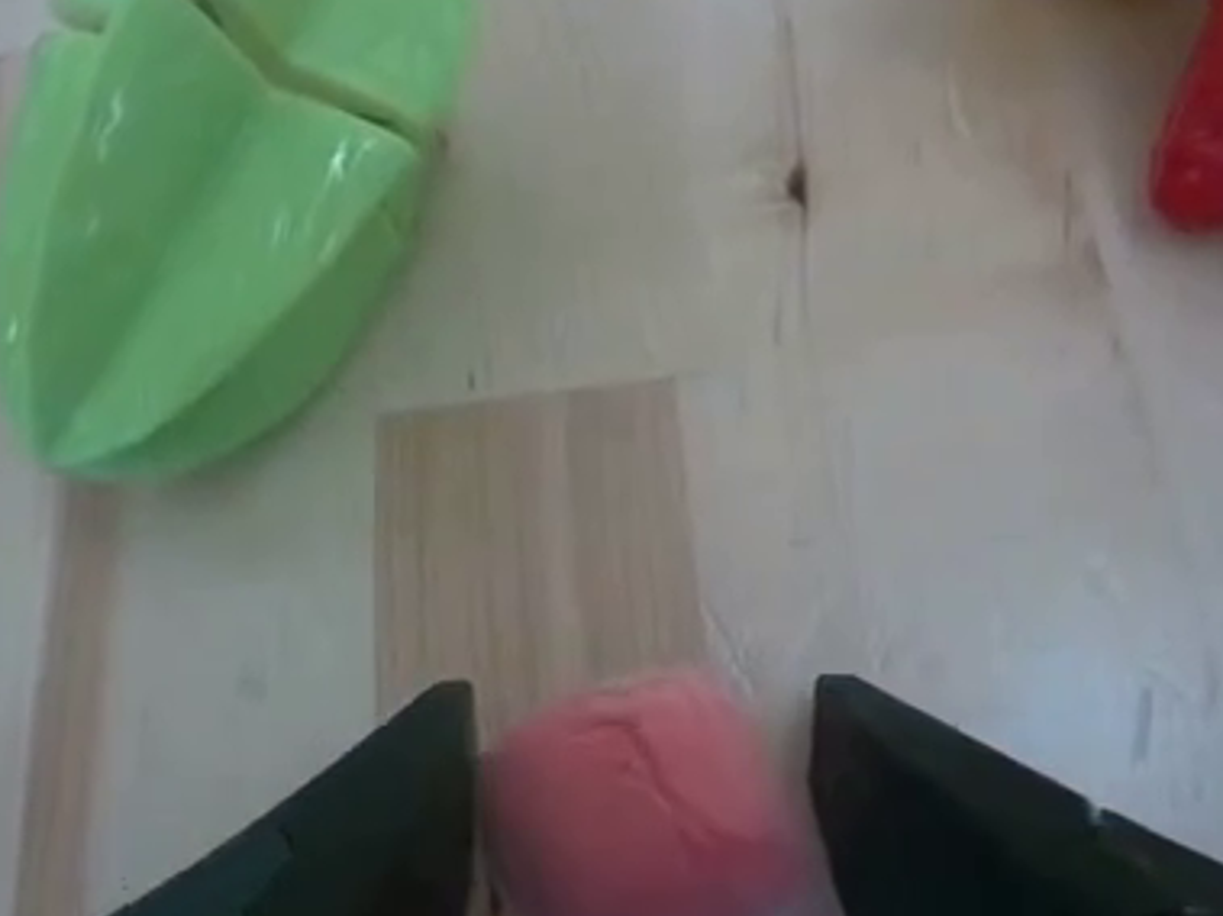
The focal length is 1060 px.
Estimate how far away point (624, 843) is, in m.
0.09
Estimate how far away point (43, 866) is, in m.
0.12
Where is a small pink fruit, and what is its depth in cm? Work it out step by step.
Position in the image: (630, 830)
Endpoints: (504, 897), (770, 764)
Span in pixels = √((770 - 504)² + (897 - 764)²) = 297 px
True span ≈ 2.7 cm
Depth = focal length · true span / span in pixels = 1060 · 2.7 / 297 = 9.6 cm
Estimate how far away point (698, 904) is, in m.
0.09
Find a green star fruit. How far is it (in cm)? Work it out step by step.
Position in the image: (214, 204)
Endpoints: (1, 169), (411, 238)
Span in pixels = √((411 - 1)² + (238 - 169)²) = 416 px
True span ≈ 4.7 cm
Depth = focal length · true span / span in pixels = 1060 · 4.7 / 416 = 12.0 cm
